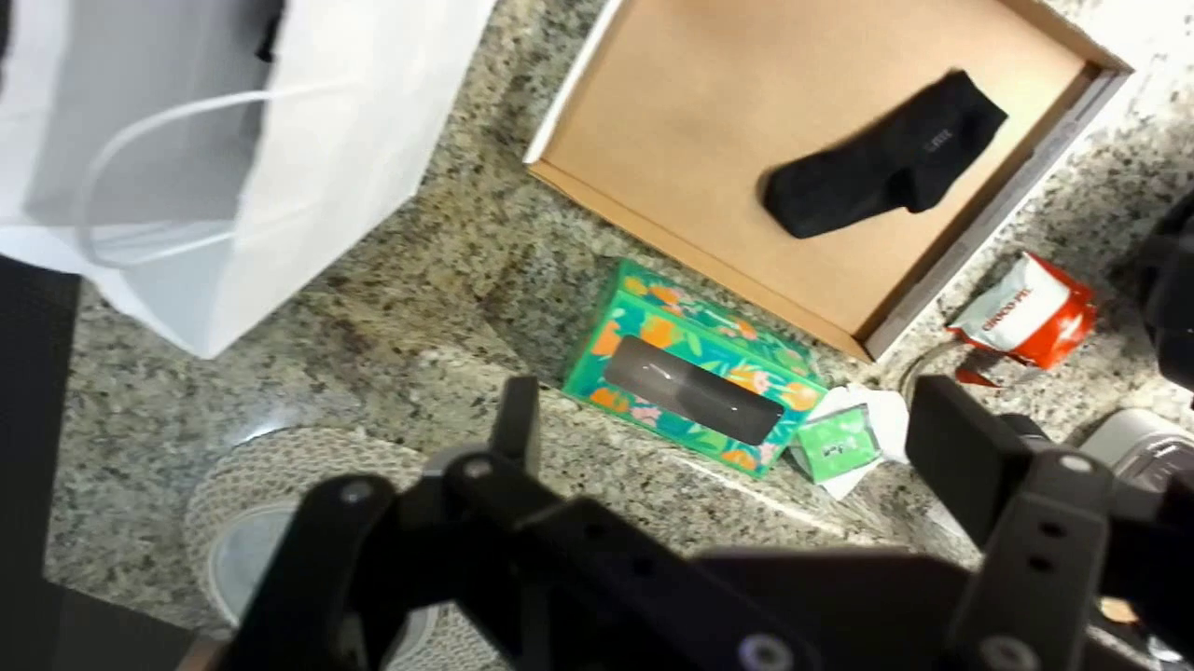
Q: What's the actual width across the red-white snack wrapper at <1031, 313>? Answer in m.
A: 0.091 meters
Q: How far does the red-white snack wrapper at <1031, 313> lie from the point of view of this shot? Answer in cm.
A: 65.0 centimeters
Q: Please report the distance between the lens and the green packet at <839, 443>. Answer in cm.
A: 72.8 centimeters
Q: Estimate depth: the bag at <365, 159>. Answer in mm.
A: 474 millimeters
